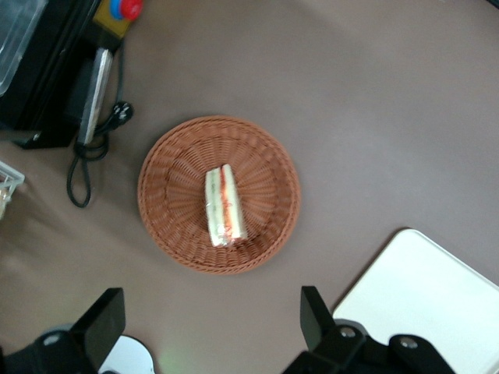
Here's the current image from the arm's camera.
Query: Turning the image 90 degrees clockwise, in which half would the cream tray at [437, 287] land, top or bottom?
Result: Bottom.
Query: Which of the sandwich or the round reddish-brown wicker basket at [168, 155] would leave less free room in a box after being packed?
Result: The round reddish-brown wicker basket.
Query: Which way must the camera pan, left or right, for the cream tray at [437, 287] to leave the frame without ever passing the middle?
Result: Left.
